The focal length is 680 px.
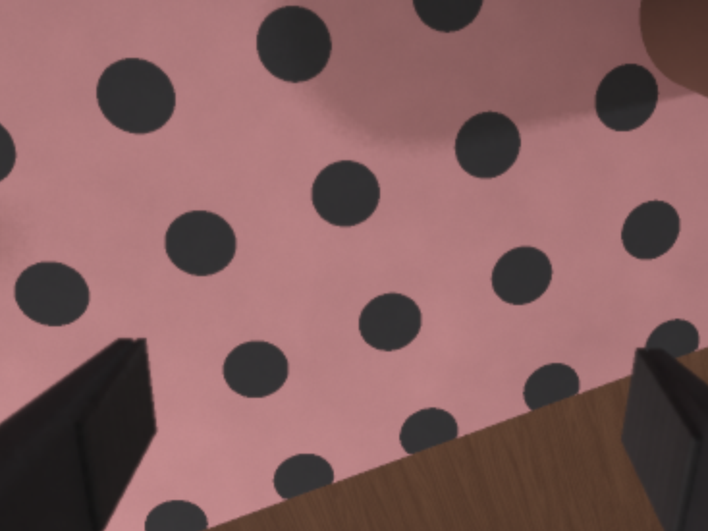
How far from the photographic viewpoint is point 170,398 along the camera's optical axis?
239 millimetres

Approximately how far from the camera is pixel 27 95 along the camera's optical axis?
0.200 meters

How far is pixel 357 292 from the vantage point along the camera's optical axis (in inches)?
9.13

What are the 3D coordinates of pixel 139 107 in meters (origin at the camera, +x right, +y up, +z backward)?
(-0.063, 0.047, -0.204)

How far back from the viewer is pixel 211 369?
0.237m

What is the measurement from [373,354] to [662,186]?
11.6 cm

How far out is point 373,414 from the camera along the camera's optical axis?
250 mm

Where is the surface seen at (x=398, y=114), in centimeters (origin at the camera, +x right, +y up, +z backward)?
(1.4, 4.7, -21.1)

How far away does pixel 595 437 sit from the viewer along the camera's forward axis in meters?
1.273

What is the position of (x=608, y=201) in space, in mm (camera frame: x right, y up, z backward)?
(87, 22, -229)

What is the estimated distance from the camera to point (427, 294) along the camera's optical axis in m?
0.235

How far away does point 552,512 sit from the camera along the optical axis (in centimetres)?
132.6

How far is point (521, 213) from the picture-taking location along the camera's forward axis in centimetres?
22.7
